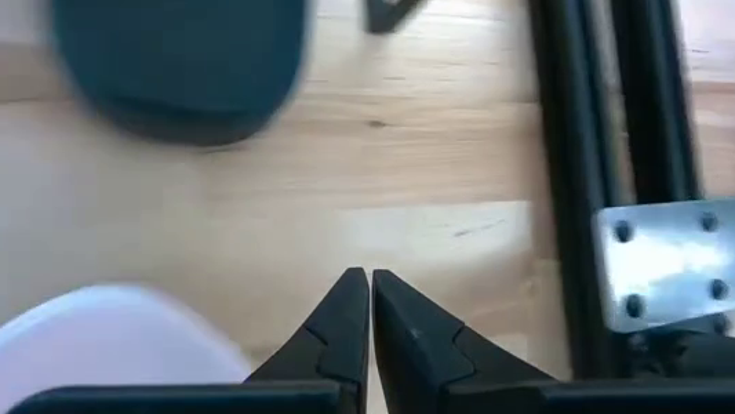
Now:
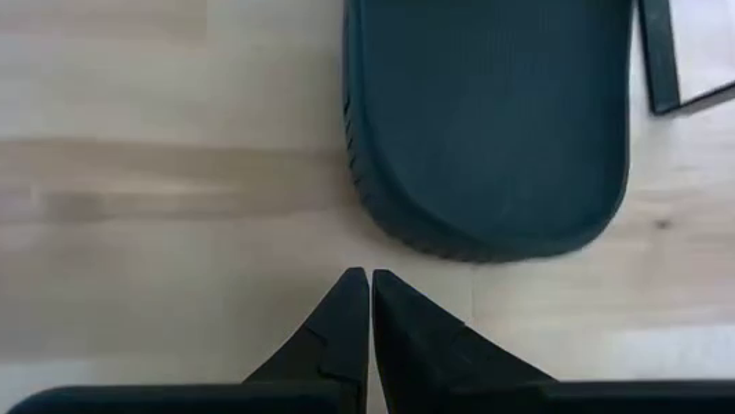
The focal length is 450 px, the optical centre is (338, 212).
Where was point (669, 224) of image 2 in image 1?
[381, 123]
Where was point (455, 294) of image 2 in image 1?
[183, 181]
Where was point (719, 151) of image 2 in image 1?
[425, 65]
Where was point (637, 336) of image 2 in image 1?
[354, 215]
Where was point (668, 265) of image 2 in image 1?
[381, 157]
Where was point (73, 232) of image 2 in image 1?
out of view
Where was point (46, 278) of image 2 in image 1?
out of view
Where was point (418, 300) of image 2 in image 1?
on the gripper
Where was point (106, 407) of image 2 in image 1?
on the gripper
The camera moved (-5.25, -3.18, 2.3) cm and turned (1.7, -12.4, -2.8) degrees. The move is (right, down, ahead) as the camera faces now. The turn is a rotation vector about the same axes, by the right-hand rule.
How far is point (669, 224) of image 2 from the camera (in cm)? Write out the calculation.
In image 1: (381, 123)
Lens distortion: small
With the camera's turn undone = (381, 123) rotated by (-1.7, 12.4, 2.8) degrees = (487, 138)
Parallax in x = 487 - 669 = -182 px
Pixels from centre = 487 - 338 = 149 px
Depth = (focal length * move right - pixels from centre * move ahead) / parallax = (450 * (-5.25) - 149 * 2.3) / (-182) = (-2362.5 - 342.7) / (-182) = -2705.2 / (-182) = 14.9 cm
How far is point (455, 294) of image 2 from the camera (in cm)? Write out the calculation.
In image 1: (183, 181)
Lens distortion: small
With the camera's turn undone = (183, 181) rotated by (-1.7, 12.4, 2.8) degrees = (287, 191)
Parallax in x = 287 - 455 = -168 px
Pixels from centre = 287 - 338 = -51 px
Depth = (focal length * move right - pixels from centre * move ahead) / parallax = (450 * (-5.25) - (-51) * 2.3) / (-168) = (-2362.5 - (-117.3)) / (-168) = -2245.2 / (-168) = 13.4 cm
